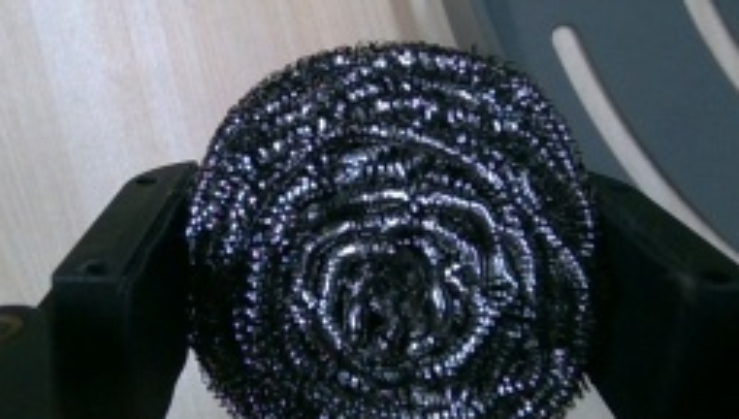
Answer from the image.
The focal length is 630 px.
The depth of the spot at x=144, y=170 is 19cm.
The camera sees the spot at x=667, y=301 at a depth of 7cm.
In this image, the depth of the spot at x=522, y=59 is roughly 19cm.
